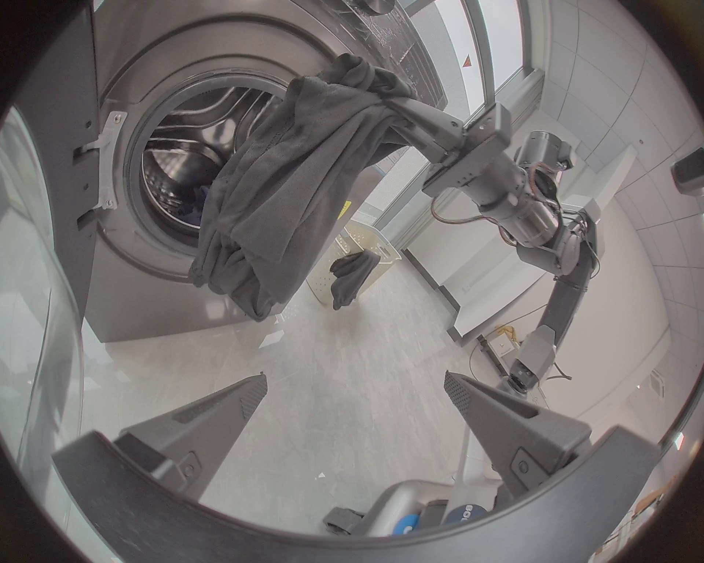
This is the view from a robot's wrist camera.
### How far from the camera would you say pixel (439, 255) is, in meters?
2.323 meters, roughly.

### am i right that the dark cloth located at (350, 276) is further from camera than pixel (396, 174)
no

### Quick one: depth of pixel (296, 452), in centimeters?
I'd say 40.8 centimeters.

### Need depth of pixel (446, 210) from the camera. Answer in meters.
The camera is 2.168 meters from pixel (446, 210).

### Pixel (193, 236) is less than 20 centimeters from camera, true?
no

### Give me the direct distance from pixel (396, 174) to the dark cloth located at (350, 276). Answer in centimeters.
roughly 131.2 centimeters

